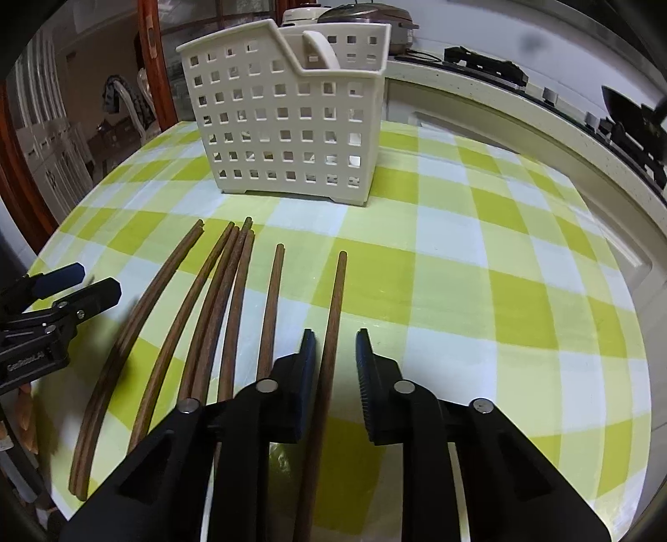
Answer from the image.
**Question:** Which object, pixel (205, 181) or the white caddy at (288, 121), has more distance to the camera?
**Answer:** Pixel (205, 181).

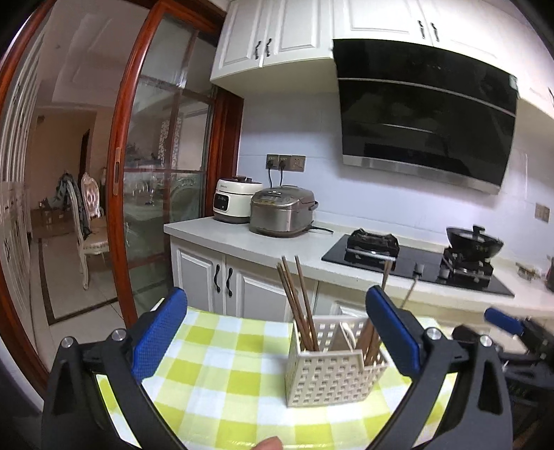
**Question:** Which object, the white perforated utensil basket at (330, 376) or the green-and-white checked tablecloth at (221, 376), has more distance to the camera?
**Answer:** The green-and-white checked tablecloth.

